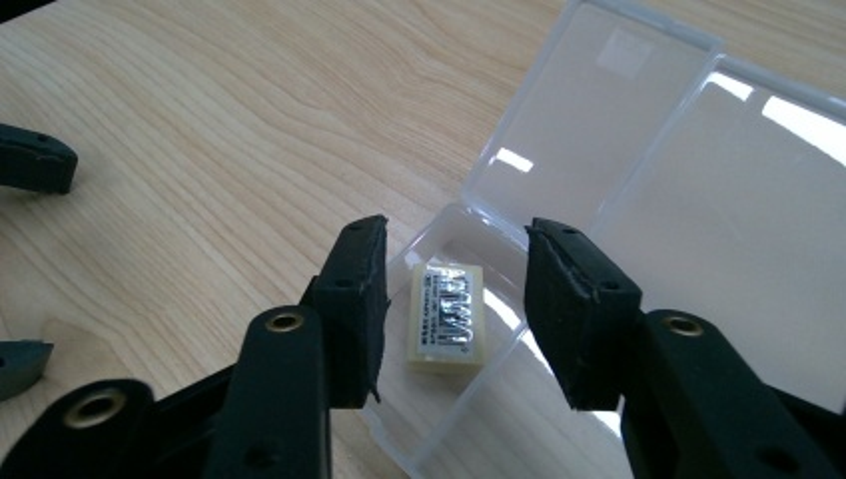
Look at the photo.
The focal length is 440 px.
Query: Given a maximum jaw aperture of 5 cm, is the small pale eraser at (447, 304) too wide to be grasped between the jaws? (yes/no)
Result: no
Query: Answer right or left: where is the box at (659, 146) relative to the small pale eraser at (447, 304) in the photo?
Result: right
Query: To get to the small pale eraser at (447, 304), what vertical direction in the photo does the box at (659, 146) need to move in?
Result: down
